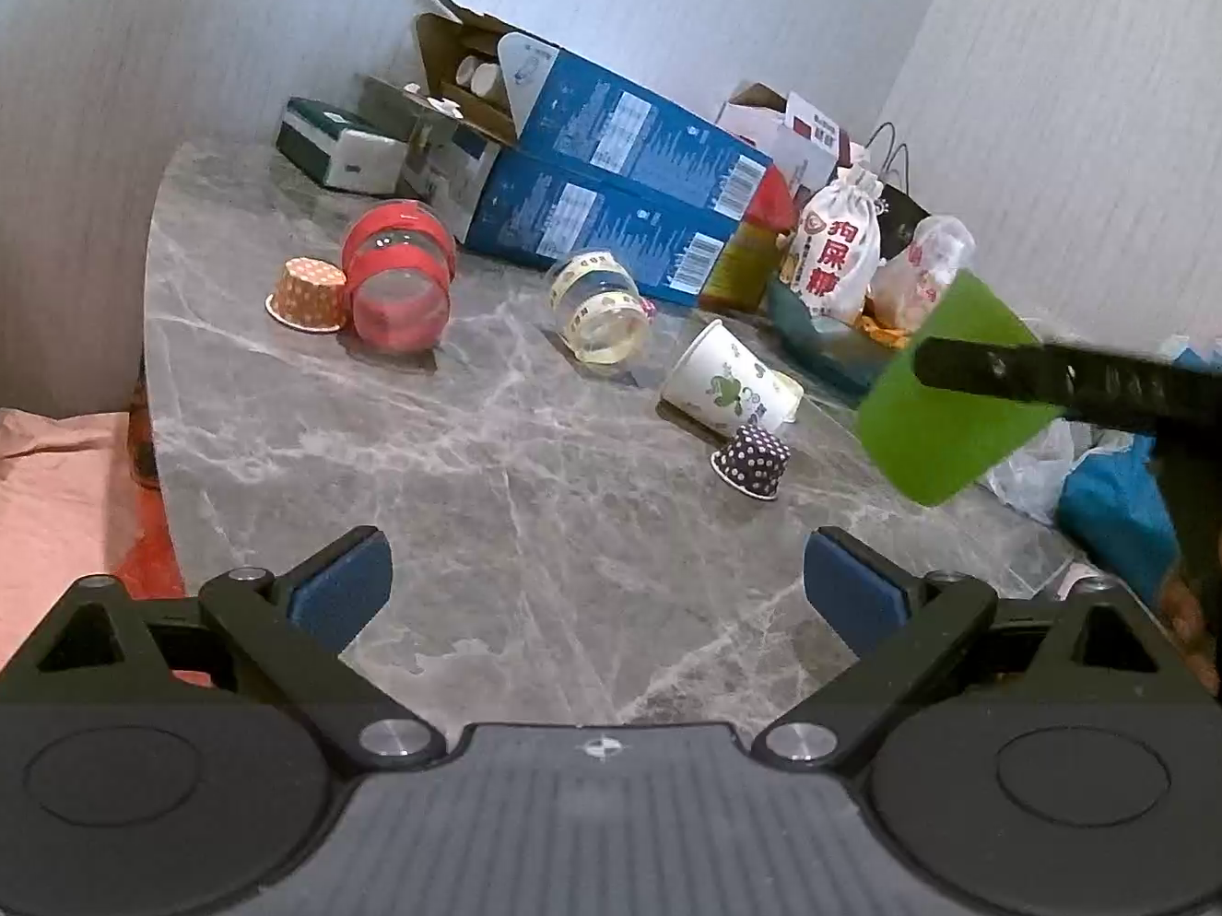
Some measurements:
What gripper opening do I need for the white paper cup seen at x=716, y=382 (centimetres)? Leave out the unit.
Answer:
8.0
The white paper cup seen at x=716, y=382 is how far from the camera (centimetres)? Leave out the unit.
Answer:
45.2
For the log: distance between the green plastic cup seen at x=931, y=440 and the white paper cup seen at x=716, y=382 (centimetres)? Leave out the unit.
Answer:
23.1
